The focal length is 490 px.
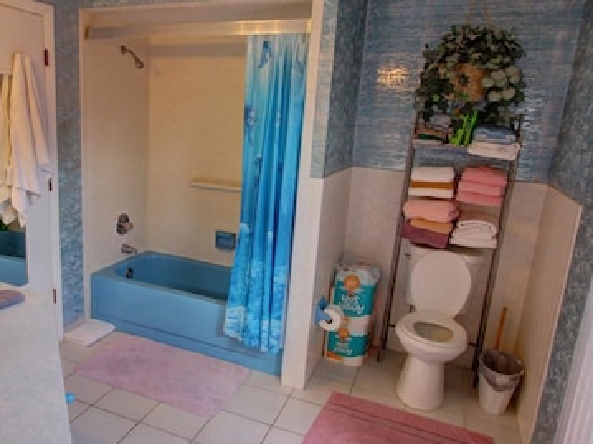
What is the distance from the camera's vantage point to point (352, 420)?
9.17 feet

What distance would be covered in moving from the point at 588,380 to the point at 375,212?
1.79 meters

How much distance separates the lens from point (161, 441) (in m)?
2.36

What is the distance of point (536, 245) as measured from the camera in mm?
3263

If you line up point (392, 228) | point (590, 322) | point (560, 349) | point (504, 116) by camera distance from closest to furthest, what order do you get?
point (590, 322) → point (560, 349) → point (504, 116) → point (392, 228)

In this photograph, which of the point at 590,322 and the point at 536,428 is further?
the point at 536,428

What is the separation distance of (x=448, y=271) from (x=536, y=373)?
2.36 ft

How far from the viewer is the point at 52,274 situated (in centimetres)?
300

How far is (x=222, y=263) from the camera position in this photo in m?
3.93

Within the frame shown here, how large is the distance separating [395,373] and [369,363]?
0.60ft

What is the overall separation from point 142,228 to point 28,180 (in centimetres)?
143

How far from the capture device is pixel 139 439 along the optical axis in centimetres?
235

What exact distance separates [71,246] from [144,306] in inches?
25.5

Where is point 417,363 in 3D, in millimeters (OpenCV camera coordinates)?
(672, 820, 2998)

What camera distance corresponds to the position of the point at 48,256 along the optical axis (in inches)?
116

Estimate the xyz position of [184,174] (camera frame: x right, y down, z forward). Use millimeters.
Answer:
(-906, -383, 3835)

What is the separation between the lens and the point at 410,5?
10.6 ft

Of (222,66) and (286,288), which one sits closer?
(286,288)

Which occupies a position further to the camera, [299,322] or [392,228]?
[392,228]

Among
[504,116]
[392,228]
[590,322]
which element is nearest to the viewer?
[590,322]

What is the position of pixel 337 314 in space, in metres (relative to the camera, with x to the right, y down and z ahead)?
(0.24, 0.58, 3.18)

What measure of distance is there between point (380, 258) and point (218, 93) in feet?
5.56

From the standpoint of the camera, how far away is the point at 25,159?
252cm
